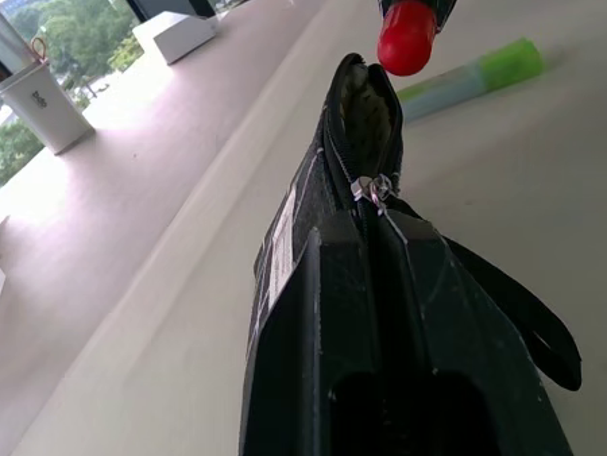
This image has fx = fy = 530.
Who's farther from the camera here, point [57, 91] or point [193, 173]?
point [57, 91]
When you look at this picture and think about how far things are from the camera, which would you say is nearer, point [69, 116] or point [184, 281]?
point [184, 281]
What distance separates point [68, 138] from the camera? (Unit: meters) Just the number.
0.574
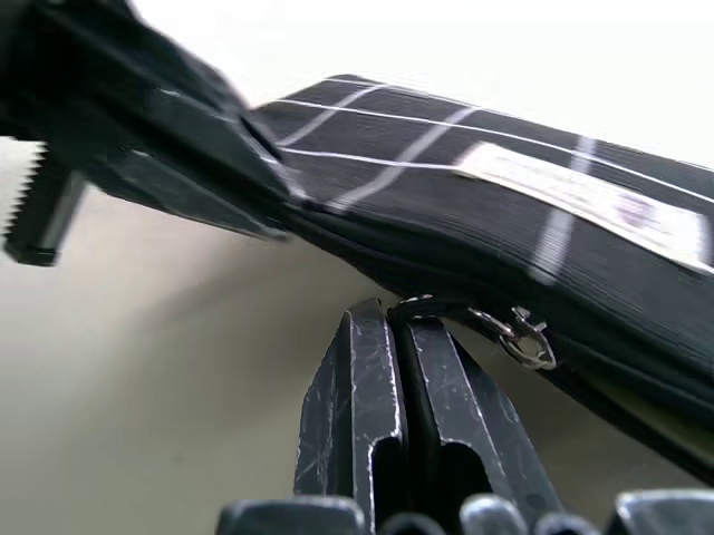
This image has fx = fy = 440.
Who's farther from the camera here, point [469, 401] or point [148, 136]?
point [148, 136]
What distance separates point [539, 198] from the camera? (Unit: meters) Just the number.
0.099
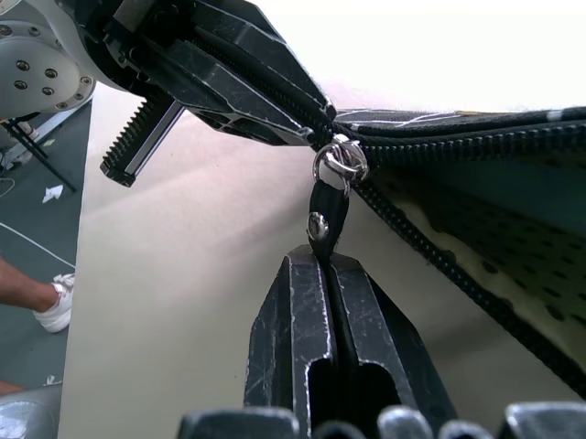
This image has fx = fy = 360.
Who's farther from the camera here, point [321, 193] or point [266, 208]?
point [266, 208]
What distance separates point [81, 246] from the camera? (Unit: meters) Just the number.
0.219
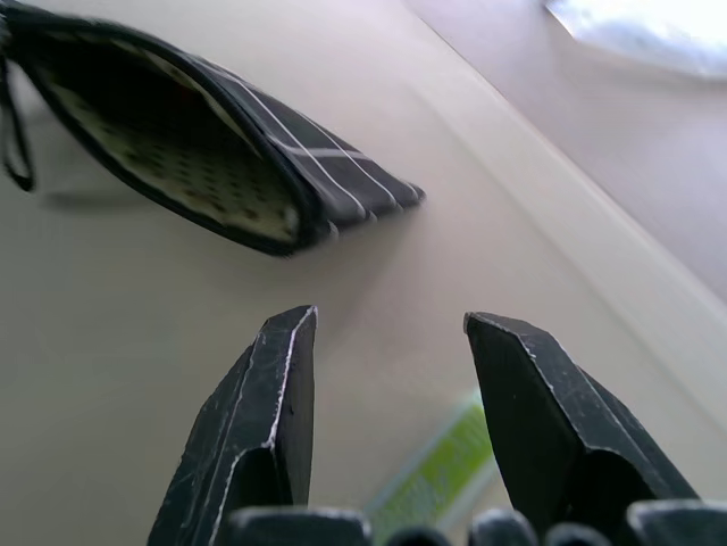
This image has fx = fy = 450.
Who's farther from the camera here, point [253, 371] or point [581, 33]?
point [581, 33]
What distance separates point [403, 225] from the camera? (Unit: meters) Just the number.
0.220
